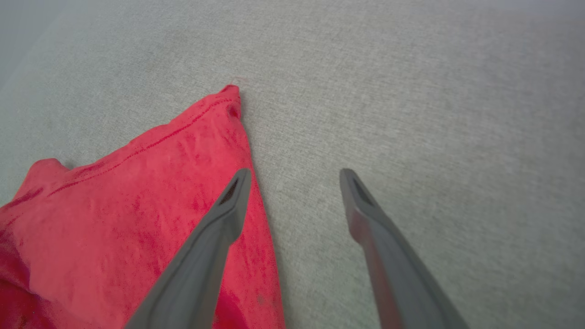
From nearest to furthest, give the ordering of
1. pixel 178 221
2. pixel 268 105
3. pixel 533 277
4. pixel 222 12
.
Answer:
pixel 533 277
pixel 178 221
pixel 268 105
pixel 222 12

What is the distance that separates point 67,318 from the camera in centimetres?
15.0

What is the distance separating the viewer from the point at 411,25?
181 mm

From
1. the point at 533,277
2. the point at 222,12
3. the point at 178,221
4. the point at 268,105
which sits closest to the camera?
the point at 533,277

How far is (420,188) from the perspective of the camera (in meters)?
0.134

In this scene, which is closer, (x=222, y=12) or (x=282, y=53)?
(x=282, y=53)

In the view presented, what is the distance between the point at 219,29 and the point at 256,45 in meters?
0.056

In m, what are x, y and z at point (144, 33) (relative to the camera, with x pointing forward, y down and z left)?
(0.263, -0.158, 0.179)

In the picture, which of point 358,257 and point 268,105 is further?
point 268,105

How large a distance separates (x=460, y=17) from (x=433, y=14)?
2.1 cm

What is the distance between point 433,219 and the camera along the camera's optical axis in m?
0.127

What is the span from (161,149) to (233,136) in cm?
6.7

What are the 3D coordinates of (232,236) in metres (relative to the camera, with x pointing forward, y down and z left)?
(0.082, 0.027, 0.022)

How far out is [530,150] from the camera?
127 mm

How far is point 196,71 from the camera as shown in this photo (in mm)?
213

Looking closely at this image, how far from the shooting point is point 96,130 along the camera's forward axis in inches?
8.76

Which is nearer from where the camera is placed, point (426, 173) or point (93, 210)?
point (426, 173)

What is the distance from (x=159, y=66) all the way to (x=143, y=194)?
140 millimetres

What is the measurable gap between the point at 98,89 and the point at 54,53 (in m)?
0.183

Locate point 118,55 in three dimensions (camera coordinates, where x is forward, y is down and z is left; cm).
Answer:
(25.9, -13.0, 20.9)

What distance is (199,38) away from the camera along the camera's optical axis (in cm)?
23.2

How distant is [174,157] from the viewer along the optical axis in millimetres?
178

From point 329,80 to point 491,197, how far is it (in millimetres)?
130
